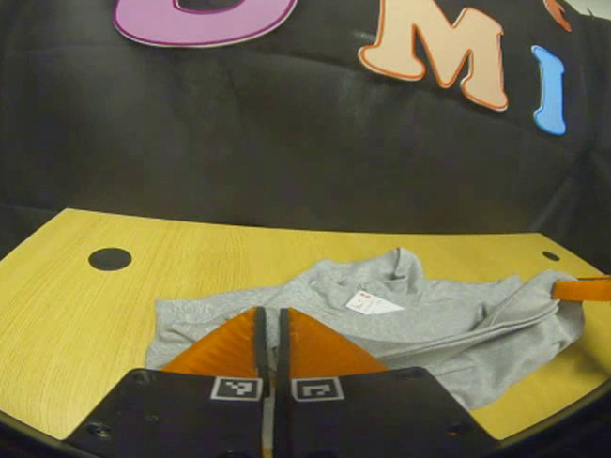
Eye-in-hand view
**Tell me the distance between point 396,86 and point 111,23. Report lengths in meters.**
About 0.422 m apart.

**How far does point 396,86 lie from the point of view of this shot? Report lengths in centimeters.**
About 39.4 cm from the camera.

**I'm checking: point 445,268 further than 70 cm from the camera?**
No.

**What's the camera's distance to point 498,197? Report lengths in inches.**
Roughly 23.2 in from the viewpoint.

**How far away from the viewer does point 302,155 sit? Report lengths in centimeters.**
Around 42.4 cm.

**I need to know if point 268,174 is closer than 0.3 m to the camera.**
No.

